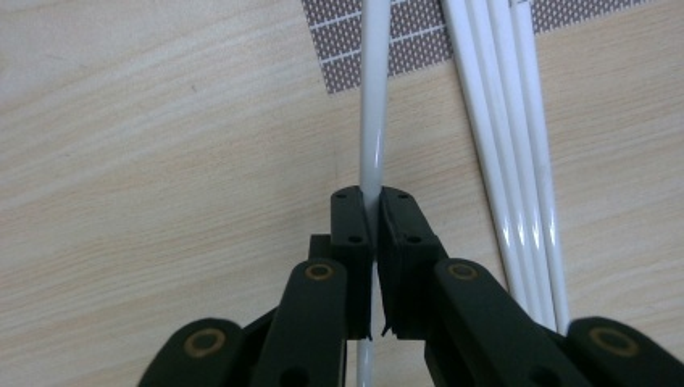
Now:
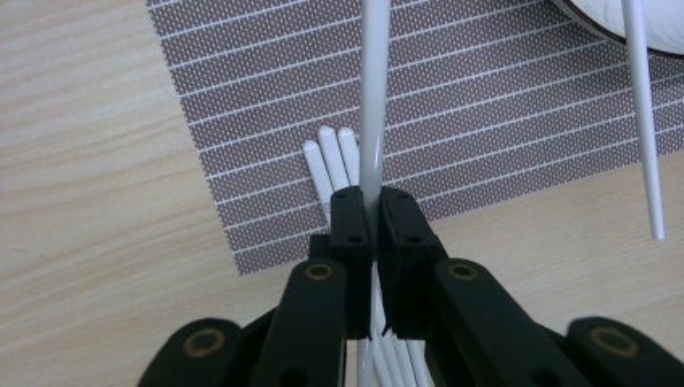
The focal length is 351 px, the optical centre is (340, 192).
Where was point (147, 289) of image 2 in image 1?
[213, 113]
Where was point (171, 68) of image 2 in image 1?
out of view
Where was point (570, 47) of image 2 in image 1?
out of view
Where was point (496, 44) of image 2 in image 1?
out of view
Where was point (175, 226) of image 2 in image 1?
[247, 25]
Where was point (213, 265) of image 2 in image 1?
[296, 80]
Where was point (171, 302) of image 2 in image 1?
[243, 131]
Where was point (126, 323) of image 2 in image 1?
[187, 159]
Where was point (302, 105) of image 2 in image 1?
out of view
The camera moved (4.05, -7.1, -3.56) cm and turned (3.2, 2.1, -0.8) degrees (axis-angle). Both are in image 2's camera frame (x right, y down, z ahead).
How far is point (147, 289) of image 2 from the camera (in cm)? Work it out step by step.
In image 1: (213, 113)
Lens distortion: small
With the camera's turn undone = (213, 113) rotated by (-3.2, -2.1, 0.8) degrees = (201, 131)
Shift in y = 131 - 289 = -158 px
Pixels from centre = 131 - 192 = -61 px
Depth = (focal length · move down - pixels from centre · move ahead) / shift = (351 · (-7.1) - (-61) · (-3.56)) / (-158) = (-2492.1 - 217.16) / (-158) = -2709.26 / (-158) = 17.1 cm
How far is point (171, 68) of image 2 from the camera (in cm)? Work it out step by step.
In image 1: out of view, so can't triangulate
Depth ≈ 15.3 cm
